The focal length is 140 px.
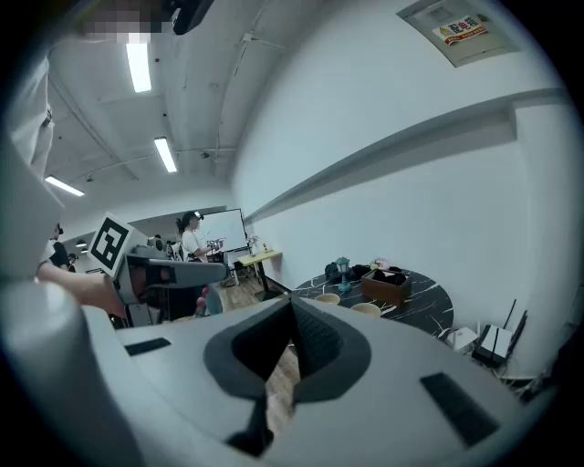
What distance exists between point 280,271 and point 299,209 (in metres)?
1.201

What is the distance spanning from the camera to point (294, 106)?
1.020m

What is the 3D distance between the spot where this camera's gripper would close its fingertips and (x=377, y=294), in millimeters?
618

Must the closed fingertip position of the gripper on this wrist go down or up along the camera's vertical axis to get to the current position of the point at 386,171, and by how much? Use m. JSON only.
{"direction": "up", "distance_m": 0.429}

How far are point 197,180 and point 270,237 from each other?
3.005 metres

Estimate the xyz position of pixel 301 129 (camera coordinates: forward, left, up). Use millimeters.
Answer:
(1024, -83, 881)

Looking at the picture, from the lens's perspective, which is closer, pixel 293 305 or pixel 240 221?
pixel 293 305

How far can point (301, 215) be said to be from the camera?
151.8cm

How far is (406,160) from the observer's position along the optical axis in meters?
0.602

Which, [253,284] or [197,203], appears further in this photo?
[197,203]

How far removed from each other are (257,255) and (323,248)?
1.234 meters

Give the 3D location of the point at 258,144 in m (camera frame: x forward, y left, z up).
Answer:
(1.753, 0.476, 1.244)

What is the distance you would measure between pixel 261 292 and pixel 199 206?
9.550 ft

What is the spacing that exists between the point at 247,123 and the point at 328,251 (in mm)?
2453

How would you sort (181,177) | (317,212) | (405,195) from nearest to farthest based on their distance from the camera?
(405,195) < (317,212) < (181,177)

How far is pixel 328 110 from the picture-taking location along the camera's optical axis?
0.768 m

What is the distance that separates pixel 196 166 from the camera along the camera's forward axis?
300.9 centimetres

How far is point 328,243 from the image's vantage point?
1252 millimetres

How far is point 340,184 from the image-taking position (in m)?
1.025

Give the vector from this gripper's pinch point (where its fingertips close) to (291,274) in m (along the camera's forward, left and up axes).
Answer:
(1.843, -0.001, -0.569)

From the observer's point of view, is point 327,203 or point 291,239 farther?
point 291,239

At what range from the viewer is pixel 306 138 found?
1.006 m

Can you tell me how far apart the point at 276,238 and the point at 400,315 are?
190.2cm

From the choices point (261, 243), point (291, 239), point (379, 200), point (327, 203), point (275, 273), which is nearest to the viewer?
point (379, 200)

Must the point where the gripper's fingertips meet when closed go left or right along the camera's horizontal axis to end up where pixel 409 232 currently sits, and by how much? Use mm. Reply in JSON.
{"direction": "right", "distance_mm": 704}

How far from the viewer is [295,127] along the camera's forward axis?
3.542 ft

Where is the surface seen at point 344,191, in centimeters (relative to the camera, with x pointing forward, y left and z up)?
(101.3, -40.9, 30.8)
